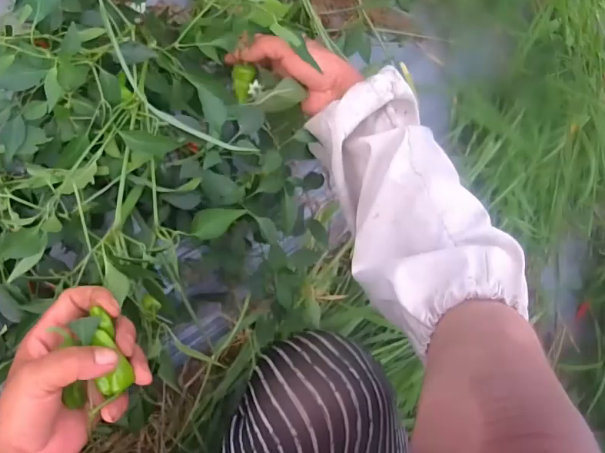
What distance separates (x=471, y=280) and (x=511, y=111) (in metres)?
0.55

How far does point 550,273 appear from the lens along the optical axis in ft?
2.96

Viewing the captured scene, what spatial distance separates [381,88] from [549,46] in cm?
55.9

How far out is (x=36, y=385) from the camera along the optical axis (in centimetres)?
24.6

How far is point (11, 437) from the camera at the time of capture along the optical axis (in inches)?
9.77

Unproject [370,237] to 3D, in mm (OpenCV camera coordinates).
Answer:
(62, 9, 424)

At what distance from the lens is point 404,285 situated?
0.37 meters

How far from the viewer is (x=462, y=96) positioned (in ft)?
2.50

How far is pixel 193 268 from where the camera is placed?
0.55m

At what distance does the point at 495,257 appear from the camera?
1.117ft

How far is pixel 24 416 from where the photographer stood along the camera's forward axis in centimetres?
24.7

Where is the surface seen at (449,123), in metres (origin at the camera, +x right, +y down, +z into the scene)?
(0.256, -0.166, 0.760)

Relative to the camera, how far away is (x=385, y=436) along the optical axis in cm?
33.8

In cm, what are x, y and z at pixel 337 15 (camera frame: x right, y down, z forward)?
(7.2, -32.9, 70.1)
